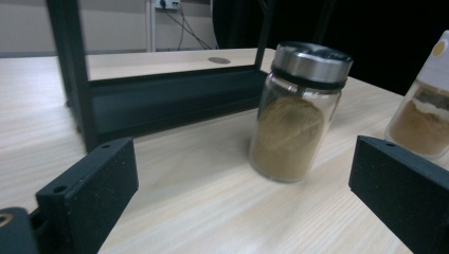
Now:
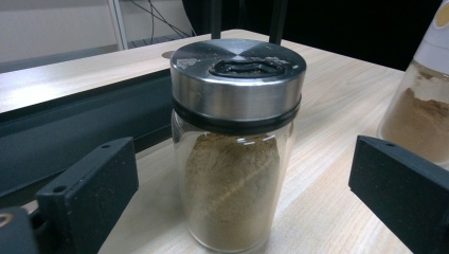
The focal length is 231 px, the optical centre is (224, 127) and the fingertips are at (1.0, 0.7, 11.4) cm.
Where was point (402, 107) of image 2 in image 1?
[406, 114]
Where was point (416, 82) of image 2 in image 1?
[418, 95]
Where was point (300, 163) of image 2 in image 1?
[327, 143]
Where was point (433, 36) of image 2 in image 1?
[431, 63]
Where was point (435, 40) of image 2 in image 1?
[433, 65]
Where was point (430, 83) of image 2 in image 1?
[428, 96]
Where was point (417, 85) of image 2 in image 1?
[418, 97]
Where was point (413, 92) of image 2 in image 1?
[415, 103]
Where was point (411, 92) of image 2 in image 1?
[413, 103]
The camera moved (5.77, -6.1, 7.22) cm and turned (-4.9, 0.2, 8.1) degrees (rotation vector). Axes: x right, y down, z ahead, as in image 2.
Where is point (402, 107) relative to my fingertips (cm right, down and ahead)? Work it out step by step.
In image 1: (406, 114)
Lens distortion: small
With the camera's turn undone = (406, 114) rotated by (4.9, -0.2, -8.1) degrees = (402, 68)
Shift in y = 68 − 107 = -39 px
Pixels from centre = 68 − 127 = -59 px
Depth = (focal length × move down − pixels from centre × move ahead) / shift = (231 × (-6.1) − (-59) × 7.22) / (-39) = (-1409.1 − (-425.98)) / (-39) = -983.12 / (-39) = 25.2 cm
Right of the camera ≈ 19.7 cm
Down from the camera ≈ -2.2 cm
From the fingertips = (right, down, depth) − fingertips = (19.7, -2.2, 25.2) − (1.0, 0.7, 11.4) = (18.7, -2.9, 13.8) cm
Is that point where the fingertips would close? no
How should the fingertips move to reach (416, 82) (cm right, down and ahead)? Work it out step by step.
In image 1: (418, 95)
Lens distortion: small
With the camera's turn undone = (418, 95) rotated by (4.9, -0.2, -8.1) degrees = (413, 47)
Shift in y = 47 − 82 = -35 px
Pixels from centre = 47 − 127 = -80 px
Depth = (focal length × move down − pixels from centre × move ahead) / shift = (231 × (-6.1) − (-80) × 7.22) / (-35) = (-1409.1 − (-577.6)) / (-35) = -831.5 / (-35) = 23.8 cm
Right of the camera ≈ 20.0 cm
Down from the camera ≈ -4.7 cm
From the fingertips = (right, down, depth) − fingertips = (20.0, -4.7, 23.8) − (1.0, 0.7, 11.4) = (19.0, -5.4, 12.4) cm
Is that point where the fingertips would close? no
